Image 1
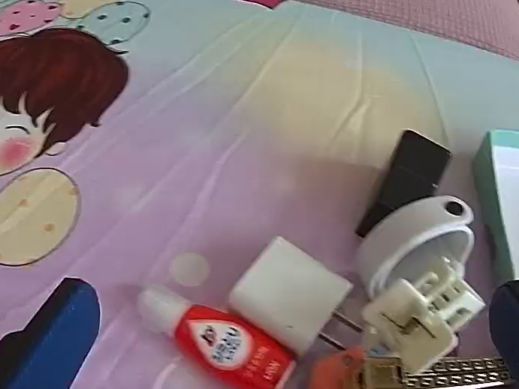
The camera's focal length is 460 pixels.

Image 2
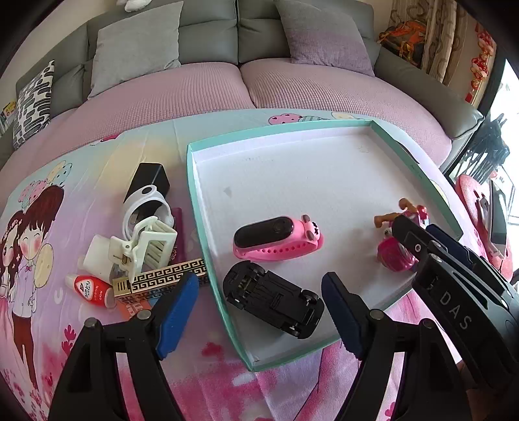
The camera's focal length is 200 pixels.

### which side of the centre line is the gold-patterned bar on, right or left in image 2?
Left

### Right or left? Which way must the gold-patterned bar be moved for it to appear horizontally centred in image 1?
Left

